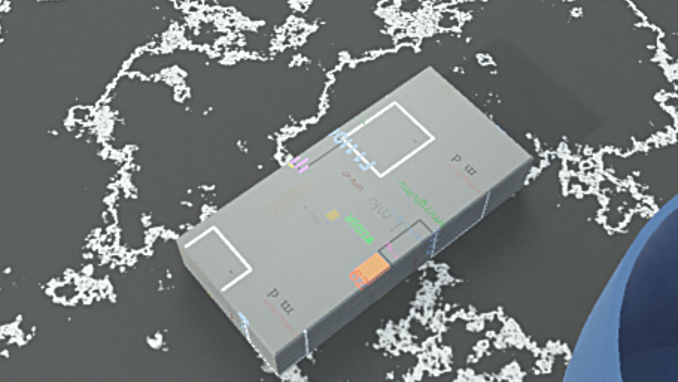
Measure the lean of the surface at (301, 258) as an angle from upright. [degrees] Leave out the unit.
90
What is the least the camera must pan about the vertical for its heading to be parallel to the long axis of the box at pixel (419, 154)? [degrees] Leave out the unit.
50
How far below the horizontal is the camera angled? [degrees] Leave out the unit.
58
